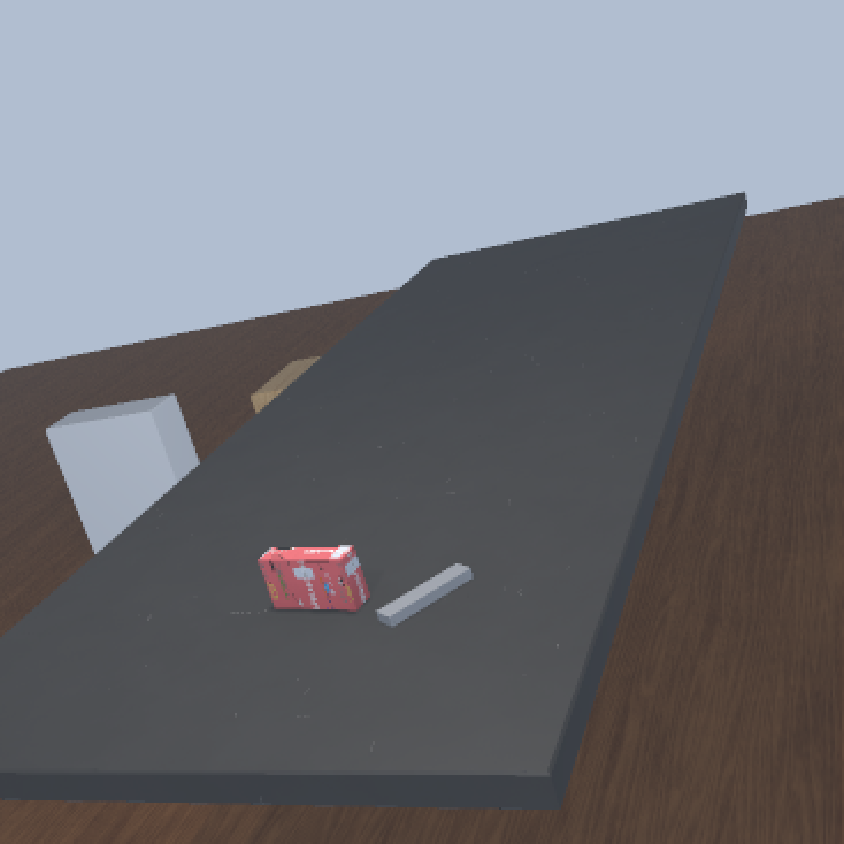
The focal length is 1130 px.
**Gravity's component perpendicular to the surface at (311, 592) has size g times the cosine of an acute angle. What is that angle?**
~90 degrees

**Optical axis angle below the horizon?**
~18 degrees

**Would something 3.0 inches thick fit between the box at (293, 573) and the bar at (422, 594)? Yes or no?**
No

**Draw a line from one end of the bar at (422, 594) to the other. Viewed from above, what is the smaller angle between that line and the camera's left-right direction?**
~37 degrees

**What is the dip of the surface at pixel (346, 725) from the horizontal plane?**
~0 degrees

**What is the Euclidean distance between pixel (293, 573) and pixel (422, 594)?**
~4.8 inches

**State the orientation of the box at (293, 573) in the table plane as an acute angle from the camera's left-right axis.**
~28 degrees

